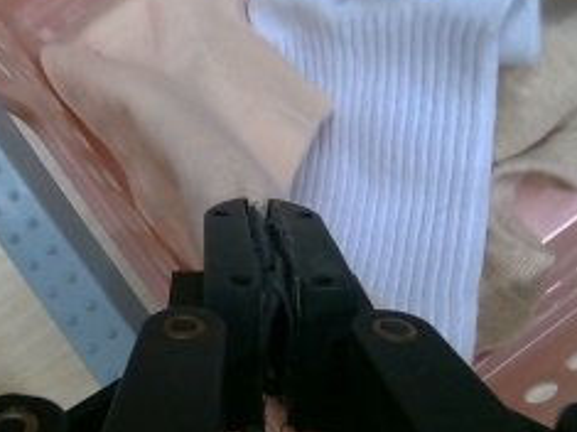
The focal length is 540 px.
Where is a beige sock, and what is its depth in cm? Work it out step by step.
Pixel: (205, 114)
Edge pixels: (118, 158), (271, 48)
Apparent size = sqrt((271 - 118)^2 + (158 - 48)^2) = 188 px
Physical size: about 5.9 cm
Depth = focal length * physical size / apparent size = 540 * 5.9 / 188 = 16.9 cm
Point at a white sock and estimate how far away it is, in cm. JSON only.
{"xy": [396, 47], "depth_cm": 14.7}
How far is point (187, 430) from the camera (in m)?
0.055
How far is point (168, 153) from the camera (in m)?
0.149
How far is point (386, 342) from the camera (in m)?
0.071
